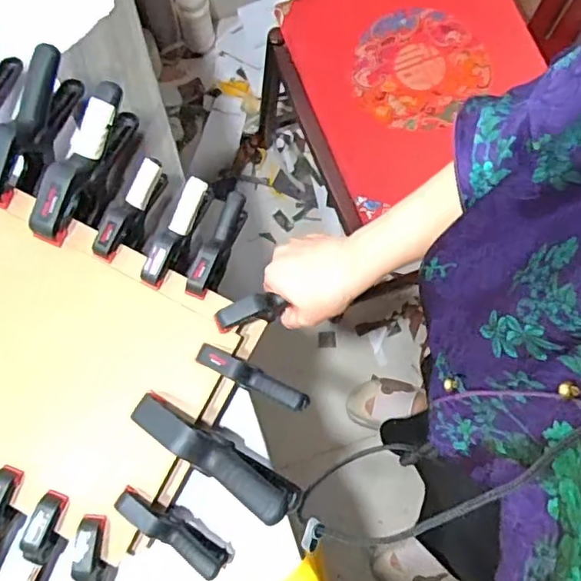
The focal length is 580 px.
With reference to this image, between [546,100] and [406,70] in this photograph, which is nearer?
[546,100]

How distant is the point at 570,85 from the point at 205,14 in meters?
1.392

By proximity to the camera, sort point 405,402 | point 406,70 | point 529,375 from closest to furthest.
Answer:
point 529,375 → point 406,70 → point 405,402

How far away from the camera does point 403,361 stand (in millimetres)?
1423

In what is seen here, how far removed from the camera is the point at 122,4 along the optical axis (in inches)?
27.93

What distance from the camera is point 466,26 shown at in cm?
105.3

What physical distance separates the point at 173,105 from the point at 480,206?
4.522ft

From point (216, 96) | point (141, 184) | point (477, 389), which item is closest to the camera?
point (477, 389)

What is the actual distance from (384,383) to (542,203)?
3.558 feet

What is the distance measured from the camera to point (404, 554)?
1243 millimetres

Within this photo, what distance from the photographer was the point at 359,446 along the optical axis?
1.322 m

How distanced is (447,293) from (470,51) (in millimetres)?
800

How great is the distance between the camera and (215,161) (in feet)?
4.917

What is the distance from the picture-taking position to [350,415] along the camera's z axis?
1.342 metres

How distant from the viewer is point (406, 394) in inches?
51.03

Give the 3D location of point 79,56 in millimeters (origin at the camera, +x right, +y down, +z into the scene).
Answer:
(-254, -282, 693)

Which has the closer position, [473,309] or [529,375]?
[529,375]

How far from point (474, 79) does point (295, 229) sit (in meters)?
0.605

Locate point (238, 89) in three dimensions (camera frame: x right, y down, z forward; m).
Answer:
(-0.142, -0.551, 1.579)

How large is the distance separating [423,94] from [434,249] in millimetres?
684

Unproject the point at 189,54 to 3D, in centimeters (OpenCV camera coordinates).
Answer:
(-27.9, -65.2, 158.7)

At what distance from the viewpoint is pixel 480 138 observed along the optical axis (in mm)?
398
